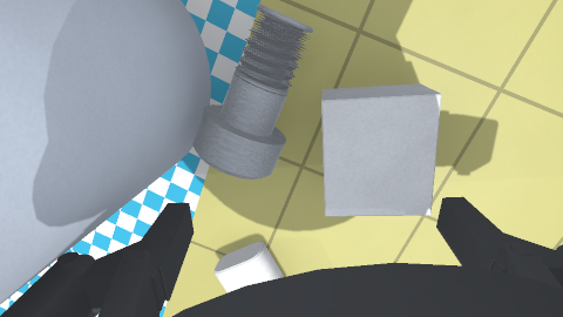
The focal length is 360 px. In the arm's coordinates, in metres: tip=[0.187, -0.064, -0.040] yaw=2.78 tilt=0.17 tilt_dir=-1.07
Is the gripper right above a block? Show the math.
Block: at (379, 149)
Spot straight below the gripper: (319, 174)
Offset right in the picture ≈ 0.019 m
Offset up in the picture ≈ 0.019 m
Picture right, in the arm's axes = (cos(yaw), sin(yaw)) = (cos(2.78), sin(2.78)) = (-0.935, 0.354)
Picture up, in the arm's axes = (-sin(yaw), cos(yaw)) = (-0.354, -0.935)
Move = offset right · picture right + offset up · picture up = 0.019 · (-0.935, 0.354) + 0.019 · (-0.354, -0.935) = (-0.024, -0.011) m
Target = tip + move = (0.187, -0.064) + (-0.024, -0.011) = (0.163, -0.075) m
Distance to move = √((-0.024)² + (-0.011)²) = 0.026 m
Lined up (within 0.02 m)? 0.026 ≥ 0.02, so no
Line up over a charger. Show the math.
Charger: at (246, 267)
Spot straight below the gripper: (319, 174)
Offset right in the picture ≈ -0.029 m
Offset up in the picture ≈ -0.037 m
Picture right, in the arm's axes = (cos(yaw), sin(yaw)) = (cos(2.78), sin(2.78)) = (-0.935, 0.354)
Picture up, in the arm's axes = (-sin(yaw), cos(yaw)) = (-0.354, -0.935)
Move = offset right · picture right + offset up · picture up = -0.029 · (-0.935, 0.354) + (-0.037) · (-0.354, -0.935) = (0.040, 0.024) m
Target = tip + move = (0.187, -0.064) + (0.040, 0.024) = (0.227, -0.040) m
Distance to move = √(0.040² + 0.024²) = 0.047 m
Lined up already (within 0.02 m)? 0.047 ≥ 0.02, so no
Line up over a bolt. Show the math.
Bolt: at (253, 101)
Spot straight below the gripper: (319, 174)
Offset right in the picture ≈ -0.020 m
Offset up in the picture ≈ 0.033 m
Picture right, in the arm's axes = (cos(yaw), sin(yaw)) = (cos(2.78), sin(2.78)) = (-0.935, 0.354)
Picture up, in the arm's axes = (-sin(yaw), cos(yaw)) = (-0.354, -0.935)
Move = offset right · picture right + offset up · picture up = -0.020 · (-0.935, 0.354) + 0.033 · (-0.354, -0.935) = (0.007, -0.038) m
Target = tip + move = (0.187, -0.064) + (0.007, -0.038) = (0.194, -0.102) m
Distance to move = √(0.007² + (-0.038)²) = 0.039 m
Lined up already (within 0.02 m)? 0.039 ≥ 0.02, so no
